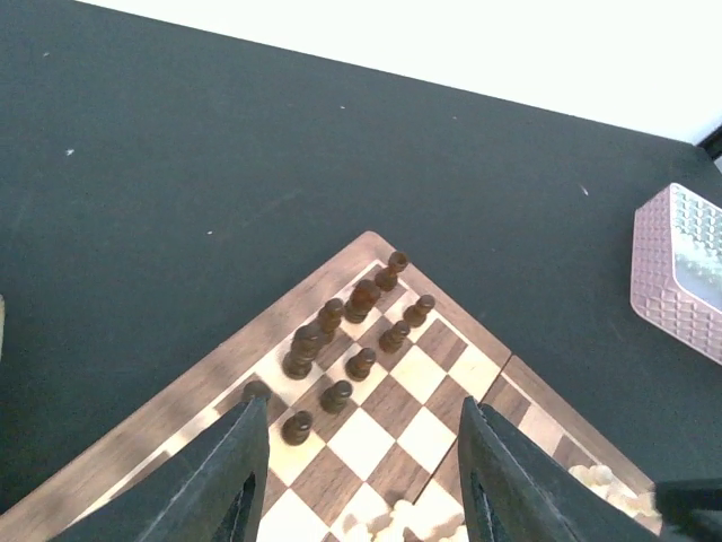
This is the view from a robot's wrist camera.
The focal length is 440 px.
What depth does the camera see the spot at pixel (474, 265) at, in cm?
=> About 39.7cm.
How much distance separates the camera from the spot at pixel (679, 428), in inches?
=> About 14.6in.
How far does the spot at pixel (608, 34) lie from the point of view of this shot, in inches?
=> About 21.4in.
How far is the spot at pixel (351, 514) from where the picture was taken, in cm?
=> About 23.6cm.
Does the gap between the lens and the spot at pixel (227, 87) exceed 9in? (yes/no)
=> Yes.
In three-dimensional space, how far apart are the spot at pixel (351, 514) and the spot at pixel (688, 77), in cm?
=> About 72.3cm.
